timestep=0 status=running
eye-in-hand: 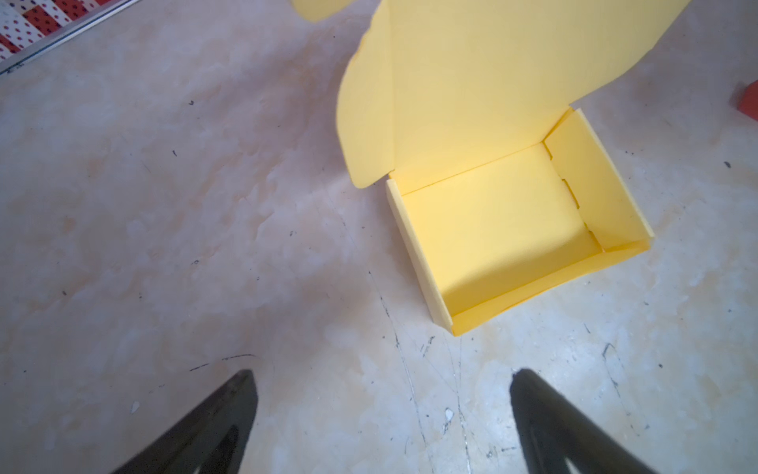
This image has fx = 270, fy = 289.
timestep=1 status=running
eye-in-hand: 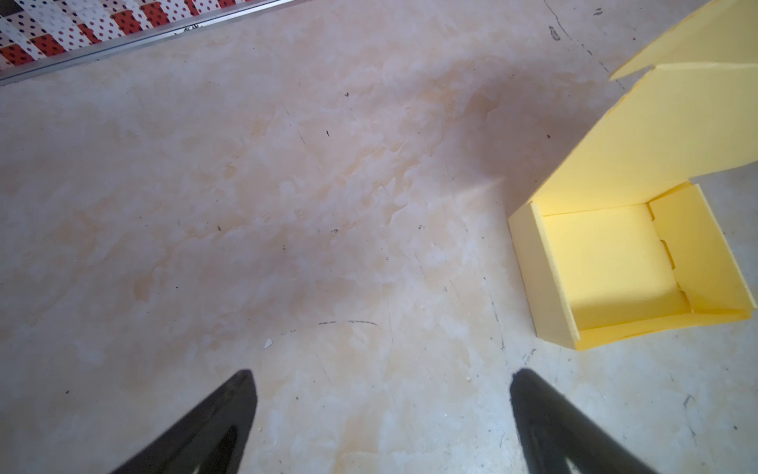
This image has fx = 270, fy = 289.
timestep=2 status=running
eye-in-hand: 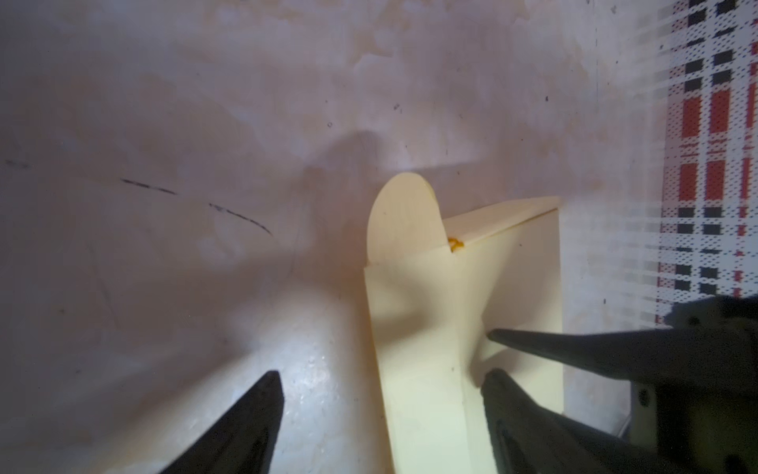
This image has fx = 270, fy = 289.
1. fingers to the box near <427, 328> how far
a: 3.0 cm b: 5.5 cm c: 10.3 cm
a: 3.0 cm
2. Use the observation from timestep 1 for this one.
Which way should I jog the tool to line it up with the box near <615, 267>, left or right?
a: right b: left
a: right
